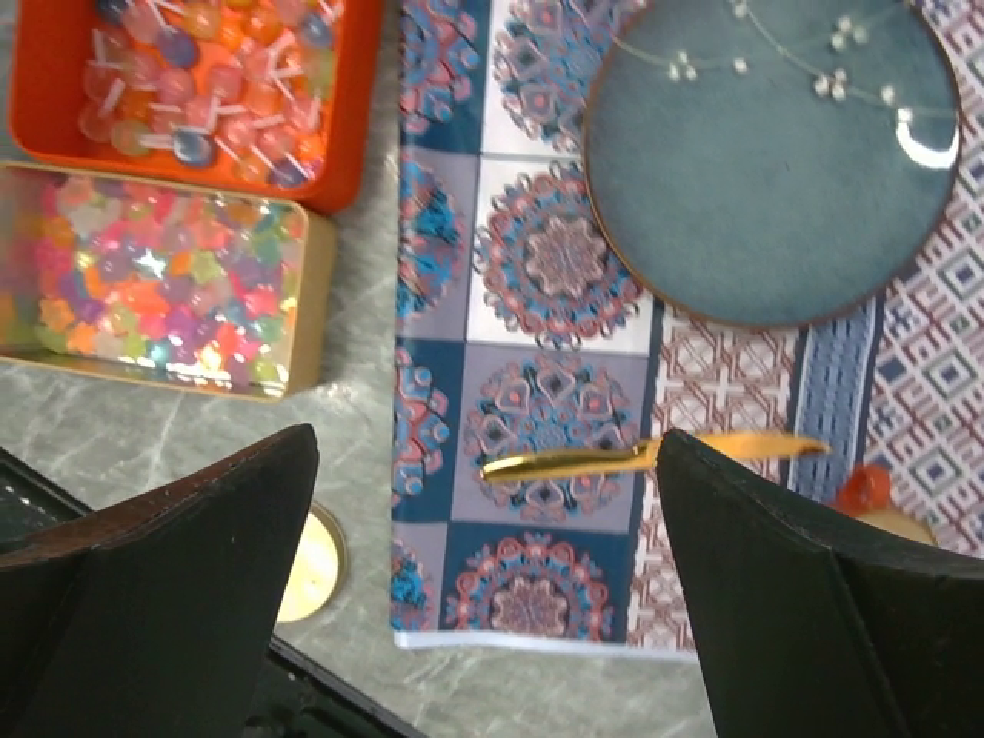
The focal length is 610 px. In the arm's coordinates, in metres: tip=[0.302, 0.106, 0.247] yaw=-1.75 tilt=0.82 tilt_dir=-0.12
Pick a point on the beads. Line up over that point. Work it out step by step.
Beads: pixel (154, 277)
Where the gripper would land: (520, 374)
Gap right in the image ~ -0.232 m
Gap up in the image ~ 0.062 m
Image right, in the arm's axes = (cos(yaw), sin(yaw)) = (cos(-1.75), sin(-1.75)) = (-0.178, -0.984)
Image up, in the arm's axes = (-sin(yaw), cos(yaw)) = (0.984, -0.178)
Move = gap right * image right + gap up * image up = -0.232 * (-0.178, -0.984) + 0.062 * (0.984, -0.178) = (0.102, 0.217) m
Goal = tip + move = (0.302, 0.106) + (0.102, 0.217) = (0.404, 0.323) m
Length of the move = sqrt(0.102**2 + 0.217**2) = 0.240 m
Lined up to begin with (within 0.02 m)? 0.240 >= 0.02, so no
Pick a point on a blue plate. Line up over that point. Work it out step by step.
Blue plate: pixel (769, 154)
Where the gripper would land: (520, 374)
Gap right in the image ~ 0.148 m
Gap up in the image ~ 0.133 m
Image right, in the arm's axes = (cos(yaw), sin(yaw)) = (cos(-1.75), sin(-1.75)) = (-0.178, -0.984)
Image up, in the arm's axes = (-sin(yaw), cos(yaw)) = (0.984, -0.178)
Move = gap right * image right + gap up * image up = 0.148 * (-0.178, -0.984) + 0.133 * (0.984, -0.178) = (0.105, -0.169) m
Goal = tip + move = (0.302, 0.106) + (0.105, -0.169) = (0.407, -0.063) m
Length of the move = sqrt(0.105**2 + (-0.169)**2) = 0.199 m
Lined up to begin with (within 0.02 m)? 0.199 >= 0.02, so no
